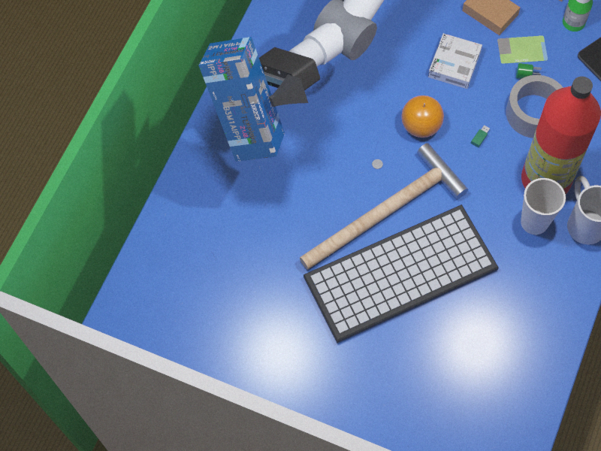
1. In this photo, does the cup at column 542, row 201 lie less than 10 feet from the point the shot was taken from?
Yes.
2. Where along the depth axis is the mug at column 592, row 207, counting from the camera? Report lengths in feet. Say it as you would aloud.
Six feet.
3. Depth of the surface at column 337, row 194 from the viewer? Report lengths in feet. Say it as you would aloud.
Six feet.
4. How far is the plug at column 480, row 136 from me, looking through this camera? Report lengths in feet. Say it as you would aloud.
Seven feet.
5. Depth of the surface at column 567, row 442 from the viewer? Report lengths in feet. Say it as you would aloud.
Eight feet.
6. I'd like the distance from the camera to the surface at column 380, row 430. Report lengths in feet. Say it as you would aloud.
Six feet.
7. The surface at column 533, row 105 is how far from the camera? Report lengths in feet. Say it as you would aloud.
Seven feet.
